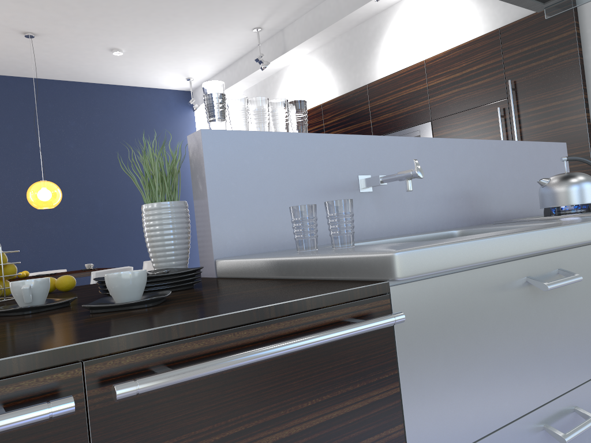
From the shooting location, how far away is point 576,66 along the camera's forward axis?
151 inches

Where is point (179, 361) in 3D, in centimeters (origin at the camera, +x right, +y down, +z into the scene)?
(-16, 19, 70)

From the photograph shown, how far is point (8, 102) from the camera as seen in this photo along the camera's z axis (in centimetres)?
694

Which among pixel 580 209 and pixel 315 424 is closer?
pixel 315 424

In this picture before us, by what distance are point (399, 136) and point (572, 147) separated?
2.53 meters

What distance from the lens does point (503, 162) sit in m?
2.45

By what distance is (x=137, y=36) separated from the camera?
20.1ft

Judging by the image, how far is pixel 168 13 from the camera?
561 cm

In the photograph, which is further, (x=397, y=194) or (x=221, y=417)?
(x=397, y=194)

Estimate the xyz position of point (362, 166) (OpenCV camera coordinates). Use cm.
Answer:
(25, -20, 190)

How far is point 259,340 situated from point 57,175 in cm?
730

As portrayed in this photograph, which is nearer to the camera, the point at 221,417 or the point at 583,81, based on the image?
the point at 221,417

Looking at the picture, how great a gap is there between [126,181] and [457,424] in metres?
7.43

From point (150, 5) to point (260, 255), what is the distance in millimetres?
4866

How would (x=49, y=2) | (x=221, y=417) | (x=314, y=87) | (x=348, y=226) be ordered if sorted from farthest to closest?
1. (x=314, y=87)
2. (x=49, y=2)
3. (x=348, y=226)
4. (x=221, y=417)

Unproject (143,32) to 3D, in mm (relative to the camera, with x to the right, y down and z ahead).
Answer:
(-1789, -2230, 6020)

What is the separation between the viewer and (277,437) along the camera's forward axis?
78cm

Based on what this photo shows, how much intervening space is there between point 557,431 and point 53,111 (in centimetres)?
758

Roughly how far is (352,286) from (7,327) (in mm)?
590

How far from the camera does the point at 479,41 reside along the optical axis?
4468 mm

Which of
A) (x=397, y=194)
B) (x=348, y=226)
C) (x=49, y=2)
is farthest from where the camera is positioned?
(x=49, y=2)

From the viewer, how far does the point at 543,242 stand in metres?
1.23

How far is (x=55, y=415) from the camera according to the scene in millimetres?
565
